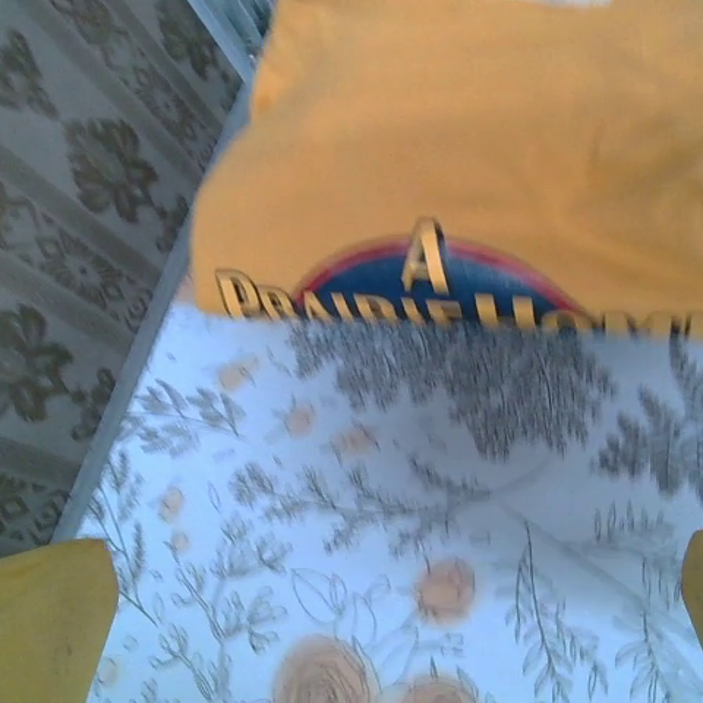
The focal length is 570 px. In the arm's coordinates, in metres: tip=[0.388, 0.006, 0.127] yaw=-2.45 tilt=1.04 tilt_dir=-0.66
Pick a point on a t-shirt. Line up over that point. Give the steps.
T-shirt: pixel (489, 161)
Spot straight below the gripper: (512, 625)
Error right in the image: about 0.020 m, after correcting for the viewing angle (in raw pixels, the point is left of the landing spot)
Error up in the image: about 0.139 m
Image right, in the arm's axes = (cos(yaw), sin(yaw)) = (cos(-2.45), sin(-2.45)) = (-0.770, -0.638)
Image up, in the arm's axes = (-sin(yaw), cos(yaw)) = (0.638, -0.770)
Move = error right * image right + error up * image up = 0.020 * (-0.770, -0.638) + 0.139 * (0.638, -0.770) = (0.073, -0.120) m
New position = tip + move = (0.388, 0.006) + (0.073, -0.120) = (0.461, -0.114) m
Distance to move = sqrt(0.073^2 + (-0.120)^2) = 0.140 m
Lined up before the move (within 0.02 m)? 0.140 >= 0.02, so no
